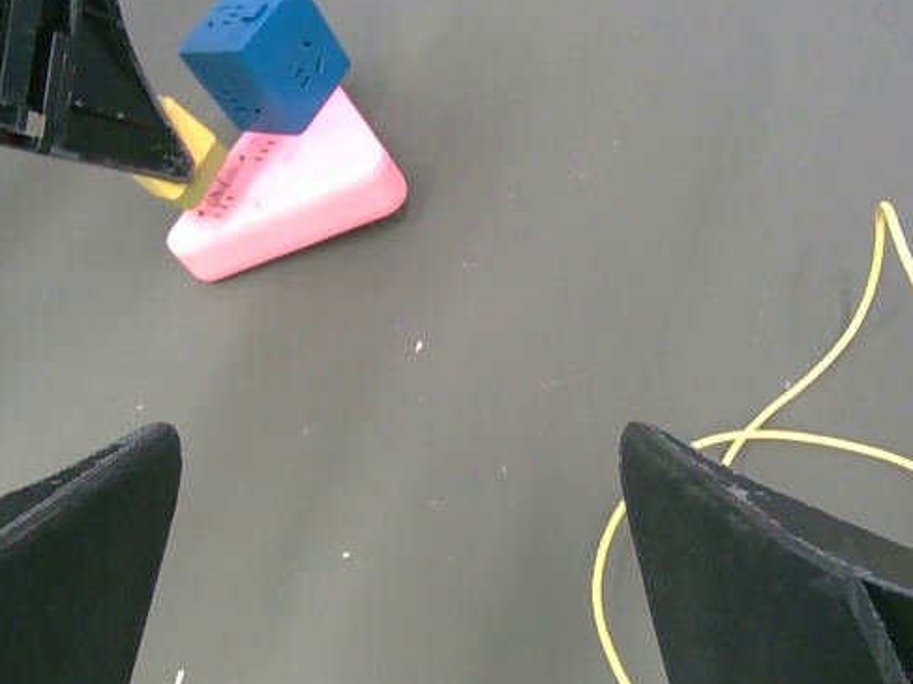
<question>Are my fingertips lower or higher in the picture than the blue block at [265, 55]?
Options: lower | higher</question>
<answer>lower</answer>
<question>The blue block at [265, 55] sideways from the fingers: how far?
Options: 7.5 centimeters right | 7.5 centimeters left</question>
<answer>7.5 centimeters left</answer>
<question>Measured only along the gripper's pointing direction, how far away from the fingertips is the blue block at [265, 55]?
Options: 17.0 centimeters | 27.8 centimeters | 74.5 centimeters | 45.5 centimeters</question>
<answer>27.8 centimeters</answer>
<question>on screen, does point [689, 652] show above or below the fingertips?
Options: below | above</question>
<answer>below</answer>
